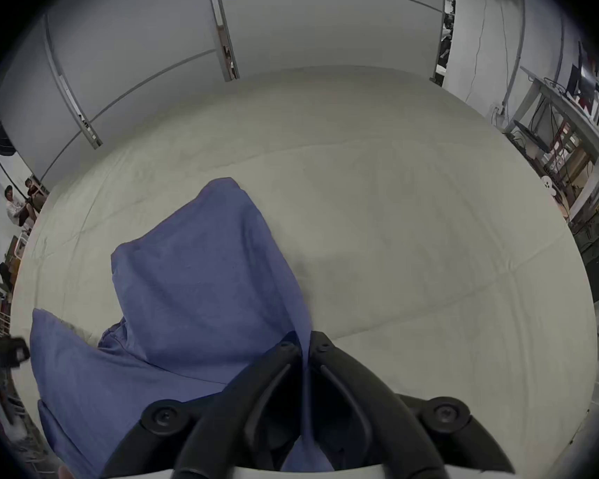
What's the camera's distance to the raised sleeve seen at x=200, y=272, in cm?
14.6 cm from the camera.
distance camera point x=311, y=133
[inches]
9.5 in.
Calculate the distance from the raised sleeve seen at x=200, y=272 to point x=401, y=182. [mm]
About 209 mm, straight-line.
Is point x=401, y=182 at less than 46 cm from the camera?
yes
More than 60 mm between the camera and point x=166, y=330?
yes
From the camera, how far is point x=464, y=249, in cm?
About 14.2 cm.
